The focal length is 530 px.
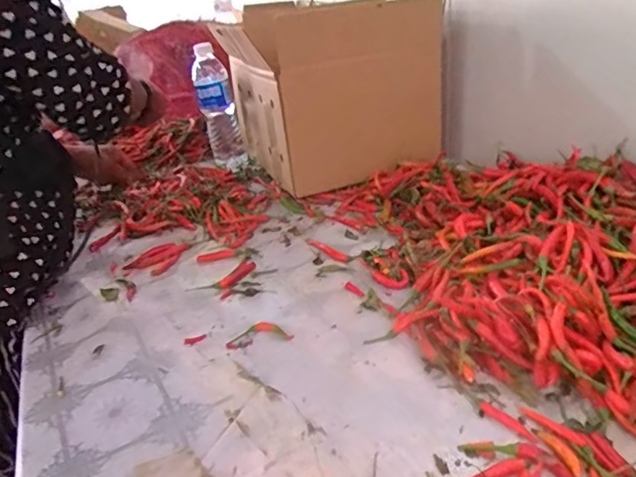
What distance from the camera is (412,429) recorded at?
0.410m

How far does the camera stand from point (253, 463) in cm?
39.5

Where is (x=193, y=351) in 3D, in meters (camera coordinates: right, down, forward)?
(-0.123, 0.111, 0.518)

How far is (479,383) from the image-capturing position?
44.4 centimetres

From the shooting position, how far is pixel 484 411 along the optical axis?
0.418 metres

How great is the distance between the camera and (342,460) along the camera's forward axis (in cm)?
38.9

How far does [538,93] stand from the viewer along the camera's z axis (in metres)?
0.759

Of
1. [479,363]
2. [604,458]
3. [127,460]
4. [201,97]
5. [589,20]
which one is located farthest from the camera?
[201,97]

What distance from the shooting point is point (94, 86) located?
0.574 metres

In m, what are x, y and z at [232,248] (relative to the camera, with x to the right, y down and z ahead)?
(-0.115, 0.014, 0.705)

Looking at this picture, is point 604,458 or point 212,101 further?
point 212,101

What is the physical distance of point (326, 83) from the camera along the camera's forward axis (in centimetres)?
77.2

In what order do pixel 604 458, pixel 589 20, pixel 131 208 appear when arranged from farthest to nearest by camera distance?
pixel 131 208 → pixel 589 20 → pixel 604 458

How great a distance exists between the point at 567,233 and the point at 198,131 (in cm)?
79.2

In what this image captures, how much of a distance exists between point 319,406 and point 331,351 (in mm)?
72

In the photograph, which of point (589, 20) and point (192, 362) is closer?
point (192, 362)

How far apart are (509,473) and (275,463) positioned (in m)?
0.167

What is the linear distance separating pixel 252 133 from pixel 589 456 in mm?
763

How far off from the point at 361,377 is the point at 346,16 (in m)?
0.495

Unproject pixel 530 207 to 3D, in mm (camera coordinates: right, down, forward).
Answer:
(255, -38, 631)

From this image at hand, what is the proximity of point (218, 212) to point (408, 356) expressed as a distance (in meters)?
0.397

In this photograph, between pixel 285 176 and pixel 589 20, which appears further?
pixel 285 176

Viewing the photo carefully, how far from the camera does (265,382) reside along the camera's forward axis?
46.5cm
